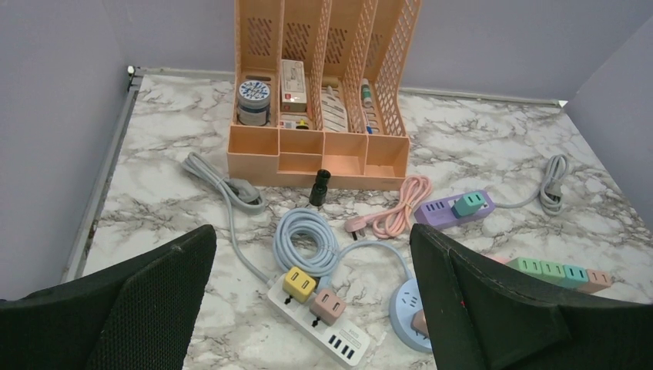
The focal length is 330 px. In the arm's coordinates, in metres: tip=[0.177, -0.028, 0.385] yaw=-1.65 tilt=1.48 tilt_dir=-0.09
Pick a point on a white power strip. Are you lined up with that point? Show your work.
White power strip: at (341, 338)
Spot straight below the gripper: (272, 358)
Error right in the image ≈ 0.091 m
Error up in the image ≈ 0.023 m
Image right, in the arm's axes = (cos(yaw), sin(yaw)) = (cos(-1.65), sin(-1.65)) = (-0.079, -0.997)
Image up, in the arm's axes = (-sin(yaw), cos(yaw)) = (0.997, -0.079)
Move = error right × image right + error up × image up = 0.091 × (-0.079, -0.997) + 0.023 × (0.997, -0.079) = (0.016, -0.093) m
Goal = tip + move = (0.177, -0.028) + (0.016, -0.093) = (0.193, -0.121) m
Length of the move = √(0.016² + (-0.093)²) = 0.094 m
Lined up (within 0.02 m)? 0.094 ≥ 0.02, so no
